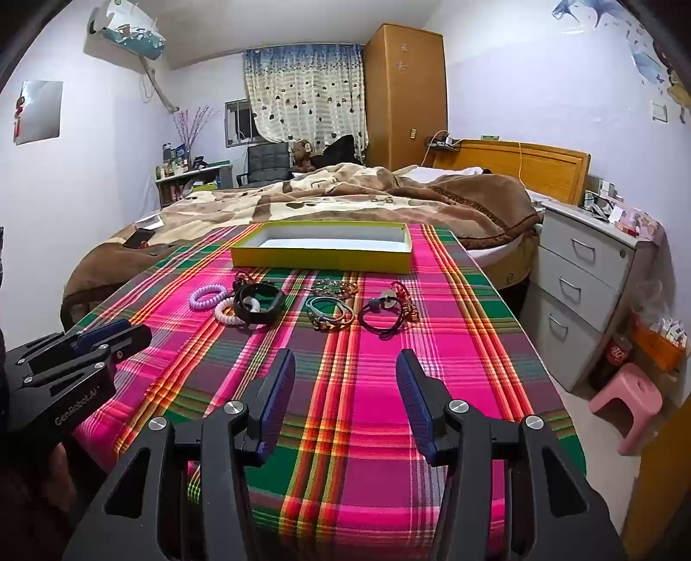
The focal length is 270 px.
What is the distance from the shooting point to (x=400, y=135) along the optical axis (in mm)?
1934

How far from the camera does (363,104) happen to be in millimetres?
2346

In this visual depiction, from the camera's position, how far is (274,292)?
310 millimetres

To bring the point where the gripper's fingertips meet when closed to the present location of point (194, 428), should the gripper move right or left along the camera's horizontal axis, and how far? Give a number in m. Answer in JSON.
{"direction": "left", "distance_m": 0.048}

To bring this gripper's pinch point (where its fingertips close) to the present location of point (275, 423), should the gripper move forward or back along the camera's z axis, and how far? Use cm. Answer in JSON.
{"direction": "back", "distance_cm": 5.0}

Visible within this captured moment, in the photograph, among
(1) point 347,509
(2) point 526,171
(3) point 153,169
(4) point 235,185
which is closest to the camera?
(1) point 347,509

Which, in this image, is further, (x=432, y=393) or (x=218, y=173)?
(x=218, y=173)

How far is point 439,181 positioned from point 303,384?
130.4 centimetres

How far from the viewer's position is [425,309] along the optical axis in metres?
0.29

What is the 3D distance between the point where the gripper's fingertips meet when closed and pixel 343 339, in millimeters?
120

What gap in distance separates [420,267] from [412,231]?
0.19 metres

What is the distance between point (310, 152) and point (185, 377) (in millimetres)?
2711

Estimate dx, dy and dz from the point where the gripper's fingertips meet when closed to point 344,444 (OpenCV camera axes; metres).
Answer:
(0.000, 0.064, 0.022)

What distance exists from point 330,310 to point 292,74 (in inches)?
118.89

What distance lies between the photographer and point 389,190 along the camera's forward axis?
4.434ft

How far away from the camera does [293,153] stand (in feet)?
8.11

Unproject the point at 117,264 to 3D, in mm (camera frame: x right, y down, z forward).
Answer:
(-669, -73, 571)

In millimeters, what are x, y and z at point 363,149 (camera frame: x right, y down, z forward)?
(221, -1520, 2592)

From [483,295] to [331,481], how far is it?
0.927 feet

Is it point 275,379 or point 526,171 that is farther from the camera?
point 526,171

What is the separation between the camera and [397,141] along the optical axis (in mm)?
1961

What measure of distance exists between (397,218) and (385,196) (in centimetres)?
37.2

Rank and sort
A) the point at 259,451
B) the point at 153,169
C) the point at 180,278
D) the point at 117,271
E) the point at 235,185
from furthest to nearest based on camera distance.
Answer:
the point at 235,185 → the point at 153,169 → the point at 117,271 → the point at 180,278 → the point at 259,451

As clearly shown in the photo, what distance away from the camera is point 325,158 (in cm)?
247.1

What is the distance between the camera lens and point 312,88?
2.24 m

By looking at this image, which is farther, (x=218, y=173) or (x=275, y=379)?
(x=218, y=173)

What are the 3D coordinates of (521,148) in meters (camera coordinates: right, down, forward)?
(1.012, -0.800, 1.099)
